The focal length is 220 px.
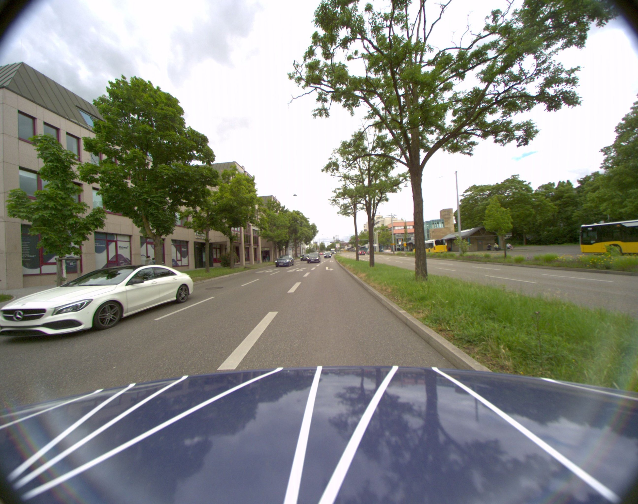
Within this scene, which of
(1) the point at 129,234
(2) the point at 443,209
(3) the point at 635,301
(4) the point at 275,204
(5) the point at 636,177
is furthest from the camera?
(2) the point at 443,209

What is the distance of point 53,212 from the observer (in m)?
7.70

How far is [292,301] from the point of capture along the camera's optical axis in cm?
798

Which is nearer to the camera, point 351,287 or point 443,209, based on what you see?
point 351,287

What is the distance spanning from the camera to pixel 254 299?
8602mm

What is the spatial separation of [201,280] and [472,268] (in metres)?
19.9

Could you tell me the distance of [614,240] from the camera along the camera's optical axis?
19.1 m

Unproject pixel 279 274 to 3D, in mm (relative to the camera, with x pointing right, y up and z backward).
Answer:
(-3368, -1641, -18793)

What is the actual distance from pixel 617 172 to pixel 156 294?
118 ft

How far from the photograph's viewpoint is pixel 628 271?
1110 cm

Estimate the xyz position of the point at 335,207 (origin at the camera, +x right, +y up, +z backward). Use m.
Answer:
(1.25, 3.98, -19.05)

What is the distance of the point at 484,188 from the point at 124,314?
48380 mm

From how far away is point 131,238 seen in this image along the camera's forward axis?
769 inches

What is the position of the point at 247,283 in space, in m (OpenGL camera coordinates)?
(-4.40, -1.75, -13.56)

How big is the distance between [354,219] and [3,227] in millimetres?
25566

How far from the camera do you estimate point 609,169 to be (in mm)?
20995

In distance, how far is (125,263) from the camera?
750 inches

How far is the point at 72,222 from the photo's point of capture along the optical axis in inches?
311

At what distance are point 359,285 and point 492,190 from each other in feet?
134

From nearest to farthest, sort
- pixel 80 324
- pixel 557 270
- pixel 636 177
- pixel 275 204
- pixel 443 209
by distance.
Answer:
pixel 80 324 → pixel 557 270 → pixel 636 177 → pixel 275 204 → pixel 443 209

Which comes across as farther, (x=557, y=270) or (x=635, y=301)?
(x=557, y=270)

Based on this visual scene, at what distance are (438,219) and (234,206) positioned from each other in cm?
5948

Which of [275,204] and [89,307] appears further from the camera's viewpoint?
[275,204]
